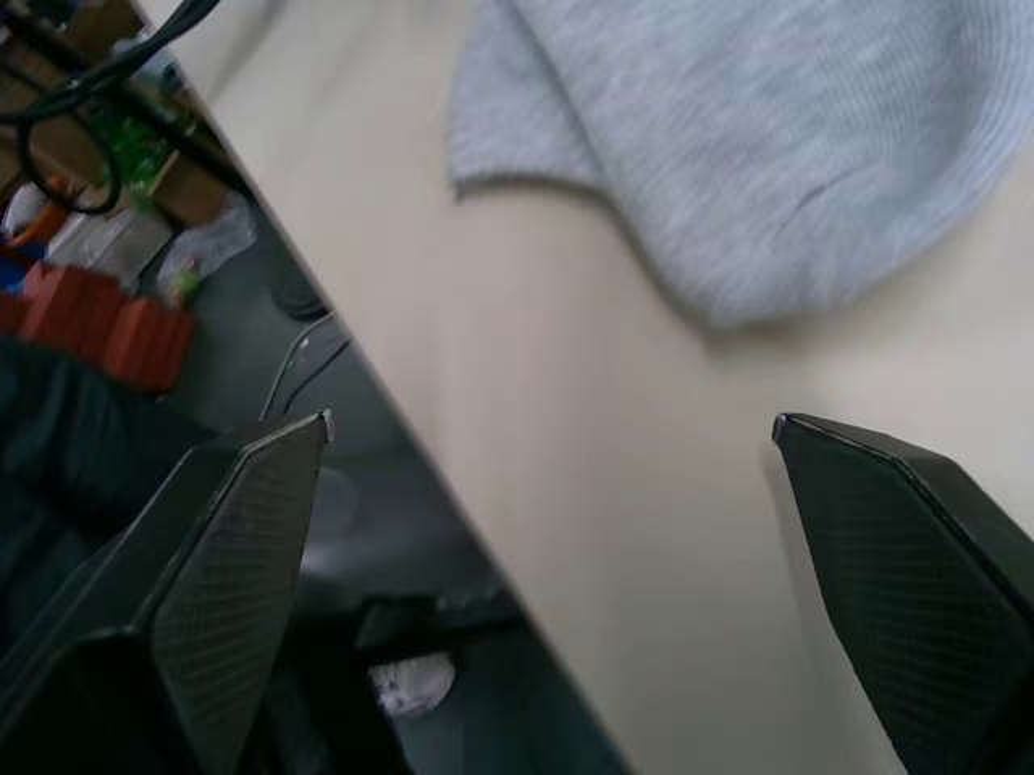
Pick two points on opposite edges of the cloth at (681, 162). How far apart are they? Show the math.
Real size ~ 13.0 cm
Endpoints: (451, 162), (1007, 162)
Apparent size = 1007 - 451 = 556 px
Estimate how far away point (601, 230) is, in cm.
14.7
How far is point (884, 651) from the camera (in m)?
0.07
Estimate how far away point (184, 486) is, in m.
0.07
